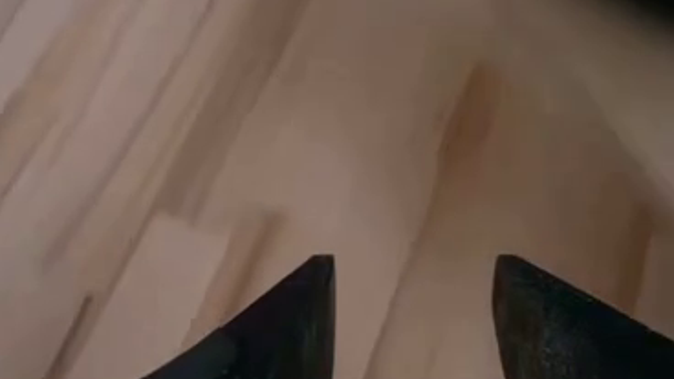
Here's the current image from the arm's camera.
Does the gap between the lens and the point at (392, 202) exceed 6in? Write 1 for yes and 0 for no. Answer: 1
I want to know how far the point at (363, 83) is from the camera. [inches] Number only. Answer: 14.2
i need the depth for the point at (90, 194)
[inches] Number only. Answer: 12.7
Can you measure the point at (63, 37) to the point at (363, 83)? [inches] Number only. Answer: 6.9
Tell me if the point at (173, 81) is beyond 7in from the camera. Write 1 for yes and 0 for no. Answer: 1
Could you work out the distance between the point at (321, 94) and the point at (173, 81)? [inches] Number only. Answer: 3.4
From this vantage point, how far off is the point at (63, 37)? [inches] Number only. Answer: 13.6
